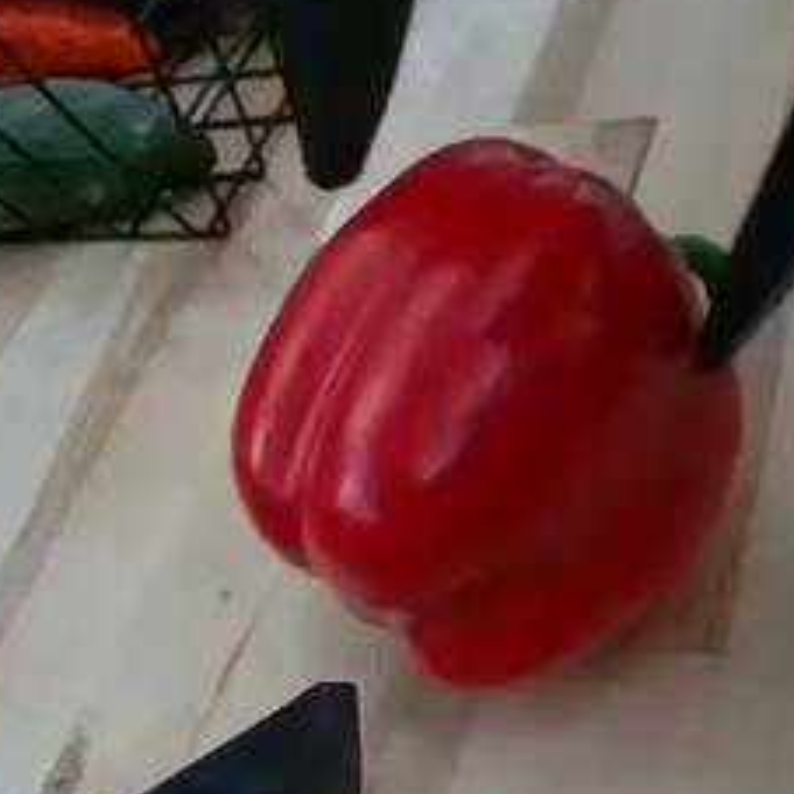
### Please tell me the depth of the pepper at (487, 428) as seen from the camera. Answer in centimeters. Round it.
Approximately 16 centimeters.

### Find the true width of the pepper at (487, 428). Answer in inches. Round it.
Close to 3 inches.

